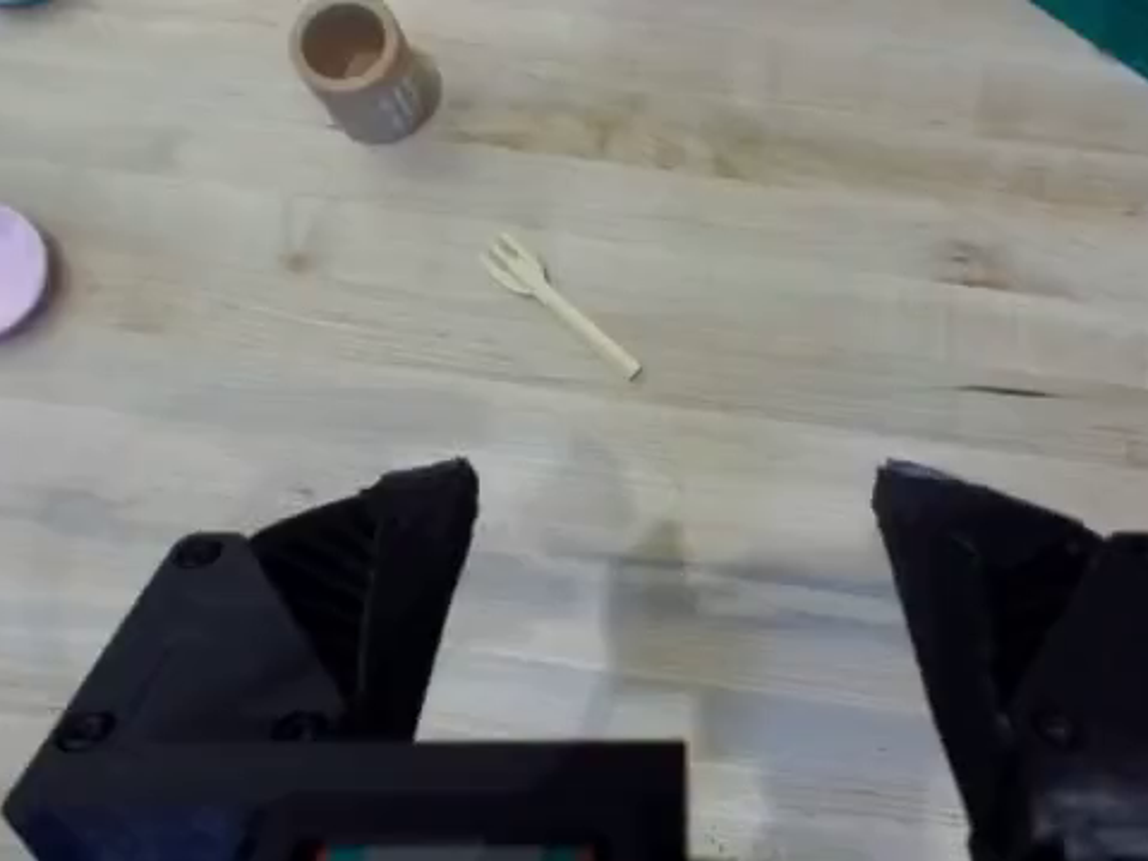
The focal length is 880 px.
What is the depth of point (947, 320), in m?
0.50
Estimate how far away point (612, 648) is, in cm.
46.7
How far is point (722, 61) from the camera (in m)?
0.52
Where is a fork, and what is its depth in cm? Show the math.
Pixel: (562, 298)
Edges: (490, 242), (627, 380)
Apparent span = √((627 - 490)² + (380 - 242)²) = 194 px
Physical span ≈ 11.1 cm
Distance = focal length · physical span / apparent span = 880 · 11.1 / 194 = 50.4 cm
